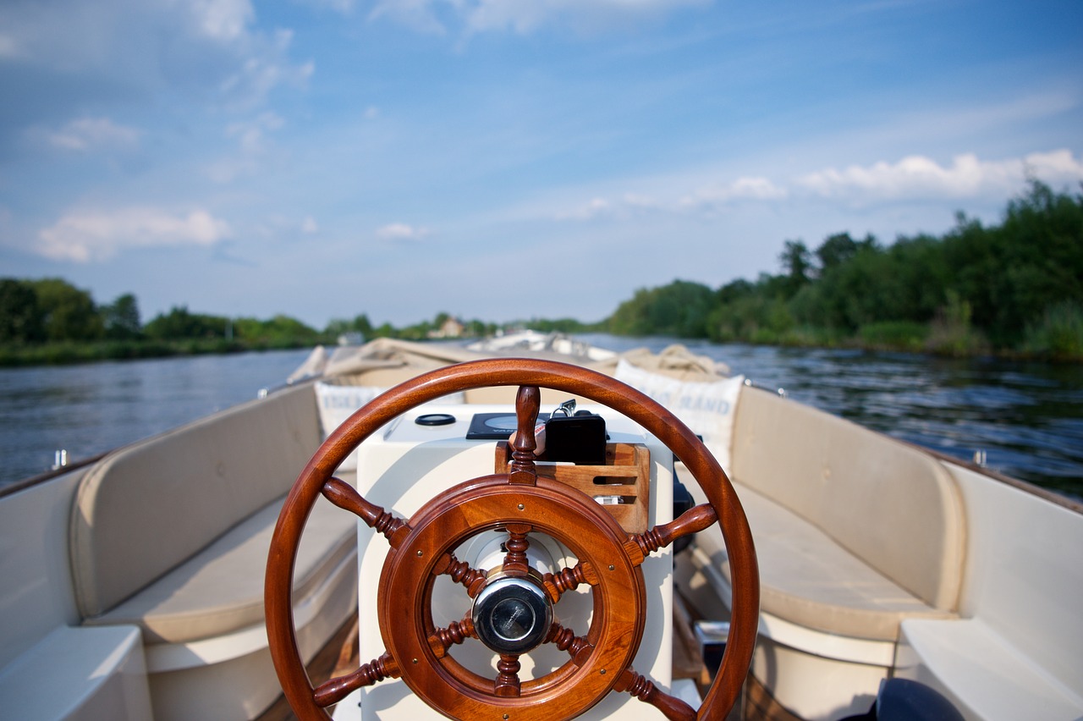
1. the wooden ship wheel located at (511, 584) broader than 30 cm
Yes.
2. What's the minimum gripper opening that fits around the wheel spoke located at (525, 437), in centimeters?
2
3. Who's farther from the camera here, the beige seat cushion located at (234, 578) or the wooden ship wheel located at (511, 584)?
beige seat cushion
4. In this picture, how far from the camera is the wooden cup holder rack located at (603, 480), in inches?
34
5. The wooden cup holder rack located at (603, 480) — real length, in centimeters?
19
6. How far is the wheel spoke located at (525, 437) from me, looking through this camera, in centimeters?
78
